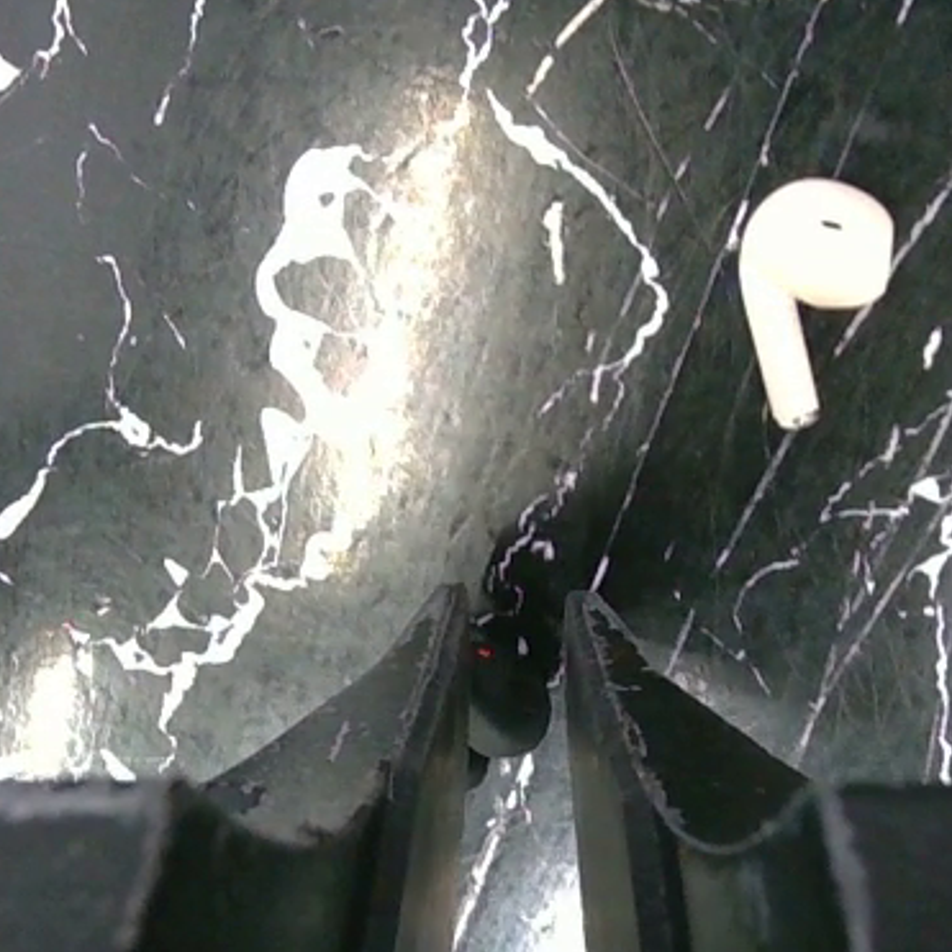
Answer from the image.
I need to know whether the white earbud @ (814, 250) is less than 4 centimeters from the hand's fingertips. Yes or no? No
